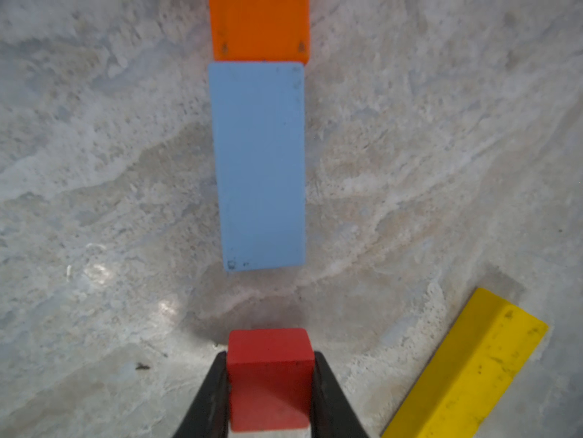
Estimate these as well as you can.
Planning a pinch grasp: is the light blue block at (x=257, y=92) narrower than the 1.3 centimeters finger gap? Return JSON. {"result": false}
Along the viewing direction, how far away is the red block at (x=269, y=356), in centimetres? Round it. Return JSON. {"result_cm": 8}
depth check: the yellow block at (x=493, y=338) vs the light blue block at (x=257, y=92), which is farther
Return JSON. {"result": "yellow block"}
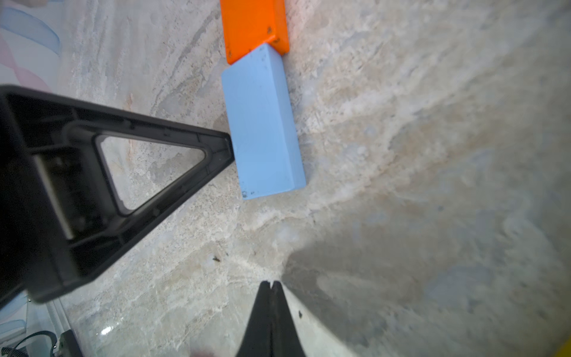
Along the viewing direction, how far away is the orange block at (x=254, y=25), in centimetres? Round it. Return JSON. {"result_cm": 9}
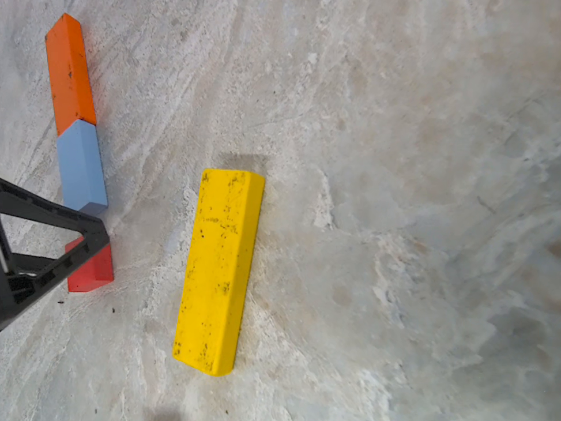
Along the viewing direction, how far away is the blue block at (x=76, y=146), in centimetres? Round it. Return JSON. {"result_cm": 26}
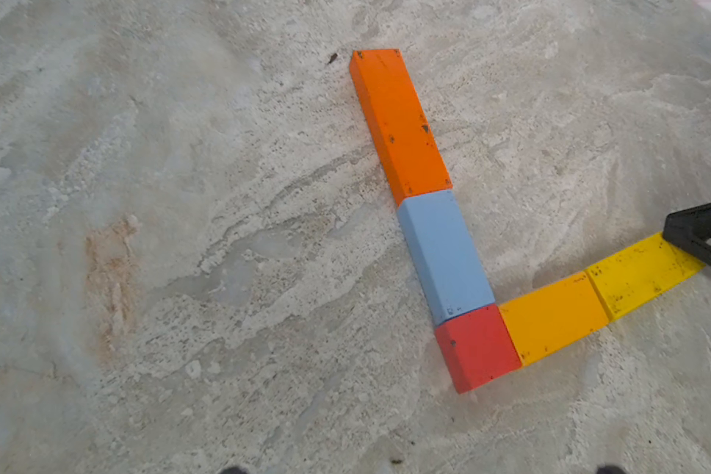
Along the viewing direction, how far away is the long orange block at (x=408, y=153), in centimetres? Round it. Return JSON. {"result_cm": 26}
